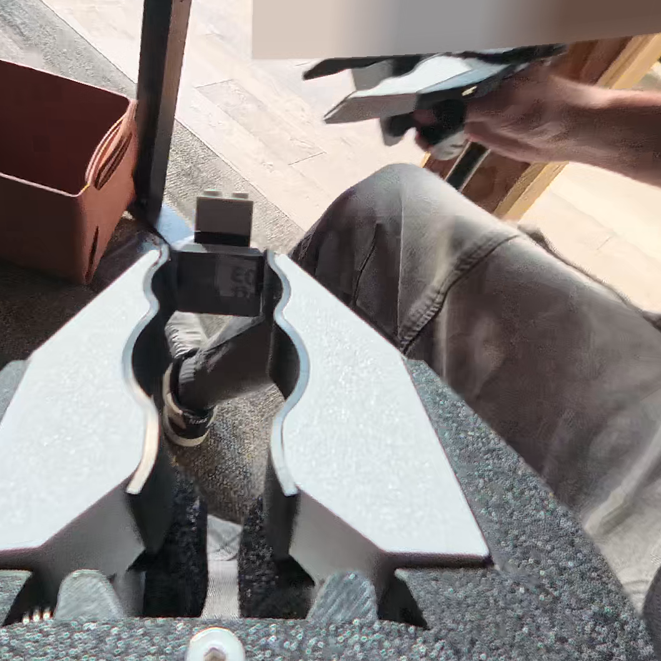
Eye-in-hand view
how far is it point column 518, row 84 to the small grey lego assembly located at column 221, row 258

Straight line: 0.364 meters.

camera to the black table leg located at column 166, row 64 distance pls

Approximately 0.876 meters.

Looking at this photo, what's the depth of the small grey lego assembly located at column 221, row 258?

The small grey lego assembly located at column 221, row 258 sits about 0.134 meters away.

